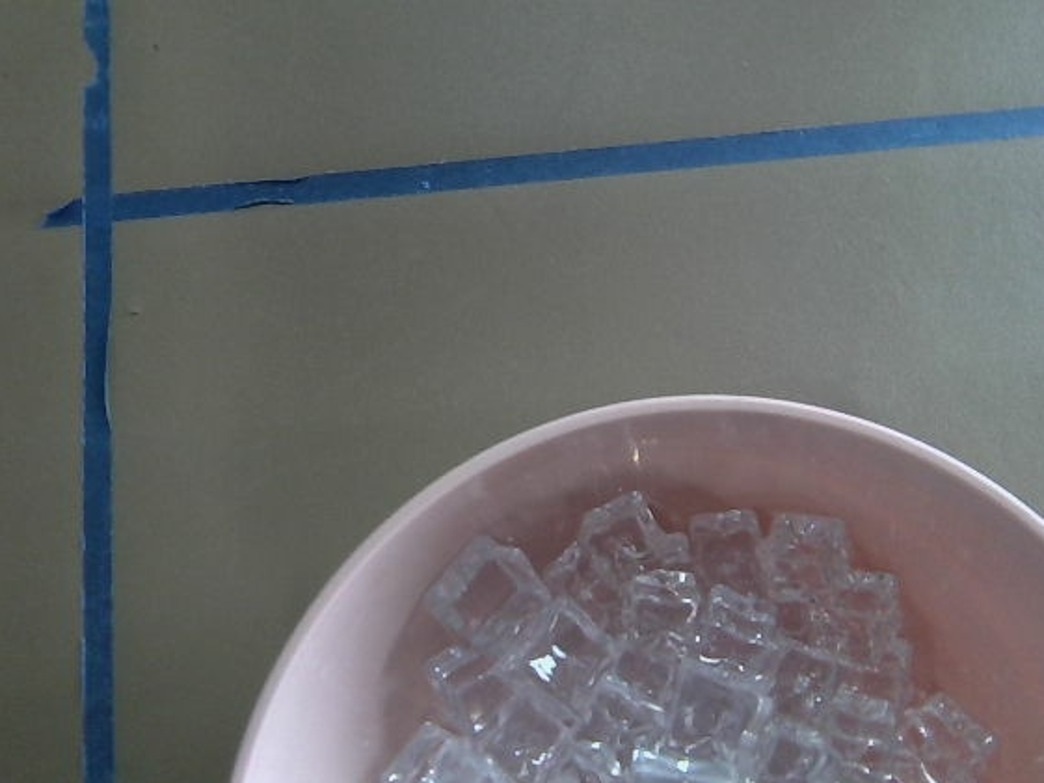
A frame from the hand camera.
The ice near column 488, row 592: how wide?
1. 0.014m 2. 0.029m 3. 0.006m
2

Is the ice near column 488, row 592 farther from the camera than the bowl near column 1018, row 629, or is it the other way around?
1. the bowl 2. the ice
2

